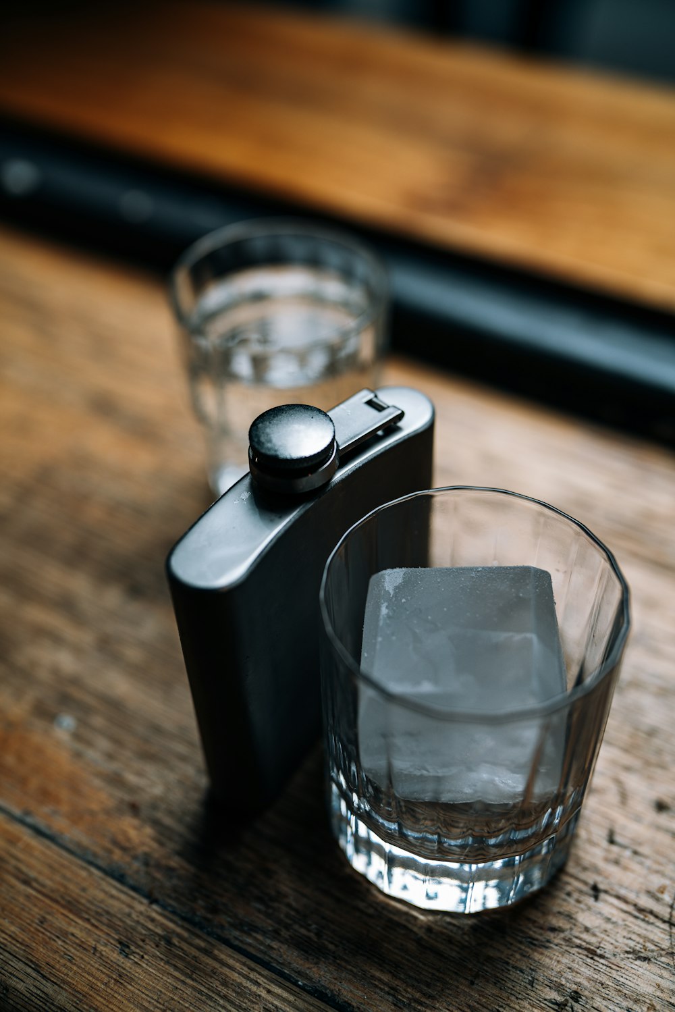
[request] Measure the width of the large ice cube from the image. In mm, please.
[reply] 56
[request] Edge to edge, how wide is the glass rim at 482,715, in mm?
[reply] 76
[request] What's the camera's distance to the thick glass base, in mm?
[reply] 392
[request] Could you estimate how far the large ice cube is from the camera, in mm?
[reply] 375
